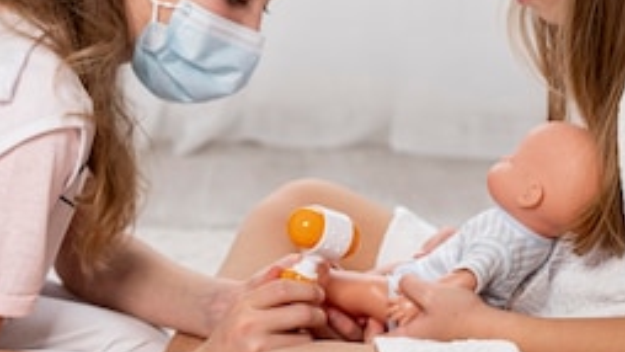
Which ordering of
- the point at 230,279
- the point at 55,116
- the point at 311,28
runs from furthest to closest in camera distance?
the point at 311,28 → the point at 230,279 → the point at 55,116

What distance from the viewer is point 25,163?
4.70ft

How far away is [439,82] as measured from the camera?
2922 millimetres

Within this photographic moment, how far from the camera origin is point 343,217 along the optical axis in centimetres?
166

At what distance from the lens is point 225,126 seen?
291cm

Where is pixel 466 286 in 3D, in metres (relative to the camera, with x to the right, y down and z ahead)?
(0.13, 0.09, 1.53)

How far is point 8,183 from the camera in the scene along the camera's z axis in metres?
1.43

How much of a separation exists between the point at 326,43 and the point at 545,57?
1.34 m

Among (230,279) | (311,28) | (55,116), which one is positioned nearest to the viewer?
(55,116)

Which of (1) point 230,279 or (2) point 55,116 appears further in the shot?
(1) point 230,279

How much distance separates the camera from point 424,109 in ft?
9.58

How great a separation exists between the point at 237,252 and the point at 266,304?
0.32 meters

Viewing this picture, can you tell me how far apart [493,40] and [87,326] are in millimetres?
1377

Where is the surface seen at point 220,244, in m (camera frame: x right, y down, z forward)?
(-0.12, 0.09, 2.32)

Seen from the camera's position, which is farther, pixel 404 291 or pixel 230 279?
pixel 230 279

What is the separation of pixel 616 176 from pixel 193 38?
371mm

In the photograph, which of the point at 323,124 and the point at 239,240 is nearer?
the point at 239,240

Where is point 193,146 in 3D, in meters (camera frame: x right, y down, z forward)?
(-0.19, -0.05, 2.86)

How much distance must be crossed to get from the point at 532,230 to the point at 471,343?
6.0 inches

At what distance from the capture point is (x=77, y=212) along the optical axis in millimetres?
1614

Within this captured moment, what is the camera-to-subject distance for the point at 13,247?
1.43 metres

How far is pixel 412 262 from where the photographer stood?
163 cm

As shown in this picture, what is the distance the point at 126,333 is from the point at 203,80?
0.89 feet
